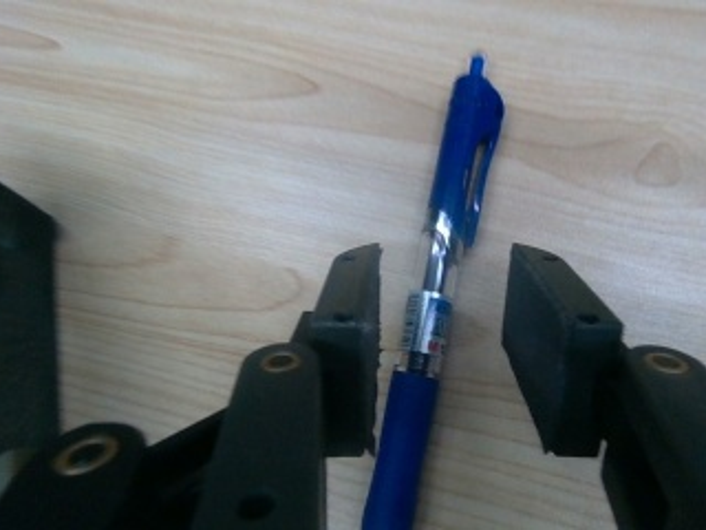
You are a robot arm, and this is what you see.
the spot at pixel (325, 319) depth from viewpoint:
0.08 m
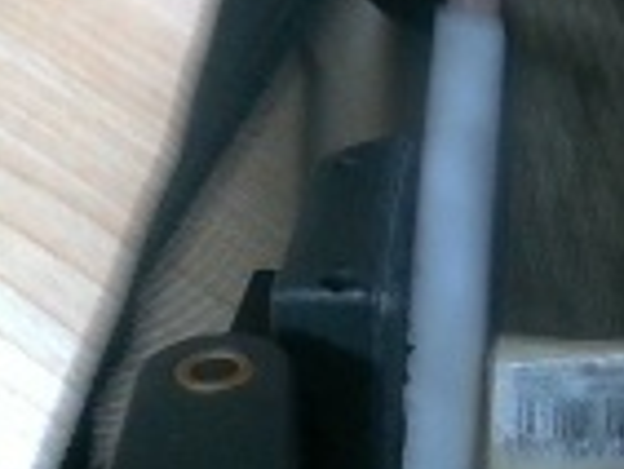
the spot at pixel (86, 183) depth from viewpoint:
0.19 m
